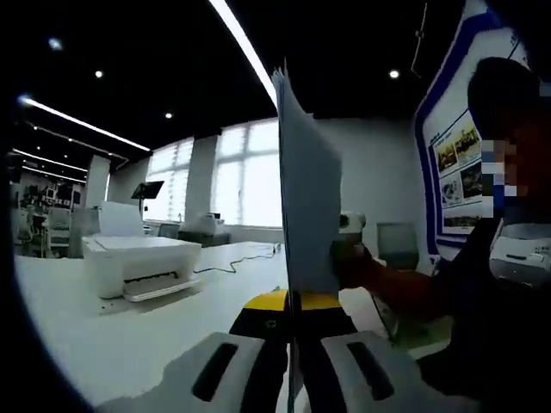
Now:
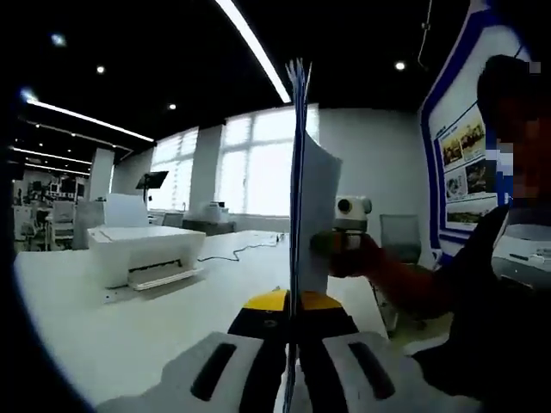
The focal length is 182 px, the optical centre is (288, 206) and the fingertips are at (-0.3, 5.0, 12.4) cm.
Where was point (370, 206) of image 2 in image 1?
[365, 220]
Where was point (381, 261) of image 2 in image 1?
[379, 269]
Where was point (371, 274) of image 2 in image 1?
[369, 281]
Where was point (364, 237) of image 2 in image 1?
[361, 247]
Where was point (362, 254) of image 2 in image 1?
[359, 260]
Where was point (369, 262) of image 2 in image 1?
[367, 269]
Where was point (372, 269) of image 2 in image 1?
[370, 278]
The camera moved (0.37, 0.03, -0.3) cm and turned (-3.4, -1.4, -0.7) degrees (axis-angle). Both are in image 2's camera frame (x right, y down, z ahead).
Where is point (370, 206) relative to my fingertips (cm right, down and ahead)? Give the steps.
Same point in image 1: (365, 220)
Lens distortion: small
Corrected for the turn = (365, 220) rotated by (3.4, 1.4, 0.7) degrees = (370, 210)
Shift in y = 210 - 206 = 4 px, too small to triangulate
Depth by eye ≈ 32.9 cm
Right of the camera ≈ 16.1 cm
Down from the camera ≈ 0.0 cm
Offset = (right, down, depth) - fingertips = (16.1, 0.0, 32.9) - (-0.3, 5.0, 12.4) = (16.4, -5.0, 20.5) cm
Is that point where the fingertips would close? no
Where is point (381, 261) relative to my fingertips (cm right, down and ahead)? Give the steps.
Same point in image 1: (379, 269)
Lens distortion: too large to triangulate
Depth by eye ≈ 31.0 cm
Right of the camera ≈ 18.3 cm
Down from the camera ≈ 10.9 cm
Offset = (right, down, depth) - fingertips = (18.3, 10.9, 31.0) - (-0.3, 5.0, 12.4) = (18.6, 5.9, 18.6) cm
Is that point where the fingertips would close? no
